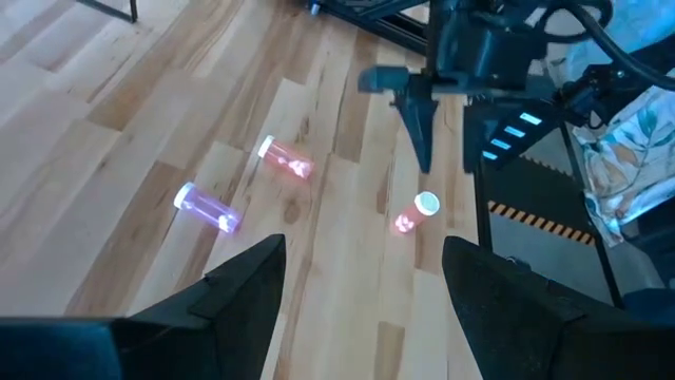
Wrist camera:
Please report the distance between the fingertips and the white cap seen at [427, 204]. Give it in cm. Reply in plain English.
From the end effector fingertips to the white cap seen at [427, 204] it is 28.2cm.
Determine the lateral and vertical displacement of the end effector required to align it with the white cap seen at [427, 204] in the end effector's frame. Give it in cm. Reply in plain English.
In the tool frame, pointing the fingers straight at the white cap seen at [427, 204] calls for a shift of 8.6cm right and 8.5cm down.
